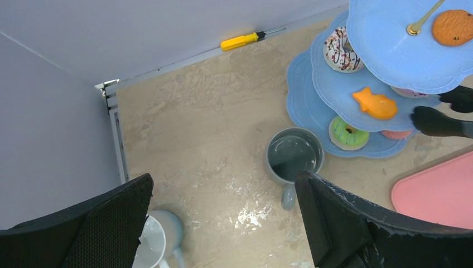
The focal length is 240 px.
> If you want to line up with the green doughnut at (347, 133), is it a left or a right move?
right
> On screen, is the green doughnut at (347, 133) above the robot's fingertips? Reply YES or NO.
YES
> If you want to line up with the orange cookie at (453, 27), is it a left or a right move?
right
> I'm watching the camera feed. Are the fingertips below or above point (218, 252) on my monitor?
above
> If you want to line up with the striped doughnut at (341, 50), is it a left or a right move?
right
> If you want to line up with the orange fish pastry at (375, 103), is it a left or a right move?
right
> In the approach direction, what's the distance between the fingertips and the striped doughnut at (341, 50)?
about 24.0 centimetres
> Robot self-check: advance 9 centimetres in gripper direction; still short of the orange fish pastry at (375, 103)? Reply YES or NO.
YES
